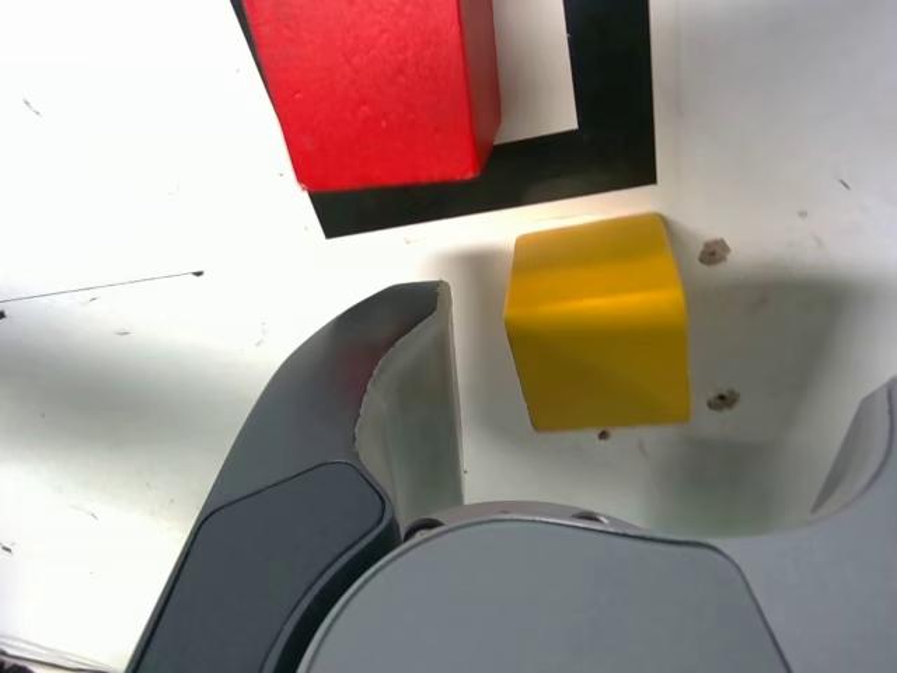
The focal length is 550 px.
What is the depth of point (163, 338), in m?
0.211
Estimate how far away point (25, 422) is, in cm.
26.5
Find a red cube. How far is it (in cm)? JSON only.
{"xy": [384, 84], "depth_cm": 10.0}
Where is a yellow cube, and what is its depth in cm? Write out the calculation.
Location: (596, 325)
Edge pixels: (507, 329), (686, 317)
Apparent span = sqrt((686 - 507)^2 + (329 - 317)^2) = 179 px
True span: about 3.6 cm
Depth = focal length * true span / apparent span = 550 * 3.6 / 179 = 11.1 cm
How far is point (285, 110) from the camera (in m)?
0.107
